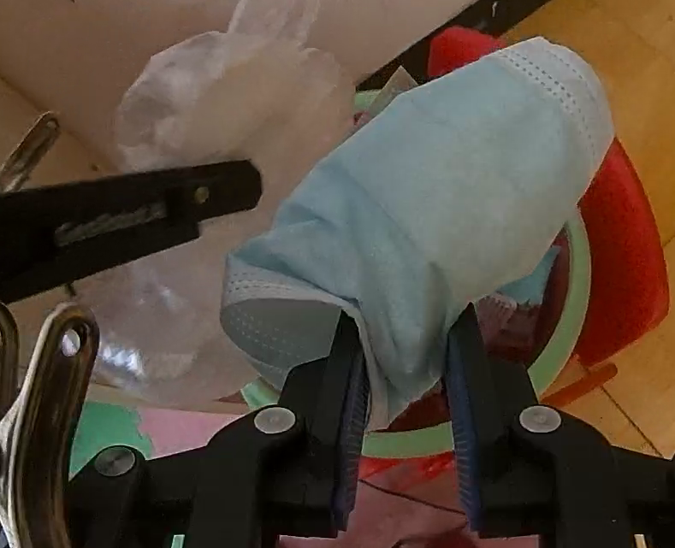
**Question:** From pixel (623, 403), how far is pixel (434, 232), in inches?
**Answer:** 28.9 in.

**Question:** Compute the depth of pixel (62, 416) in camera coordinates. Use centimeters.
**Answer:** 7.4 cm.

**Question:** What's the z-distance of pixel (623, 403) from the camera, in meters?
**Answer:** 0.690 m.

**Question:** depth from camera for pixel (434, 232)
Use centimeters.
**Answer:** 11.0 cm.

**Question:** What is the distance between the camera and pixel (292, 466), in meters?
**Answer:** 0.079 m.

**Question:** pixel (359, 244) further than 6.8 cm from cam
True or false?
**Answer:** True.

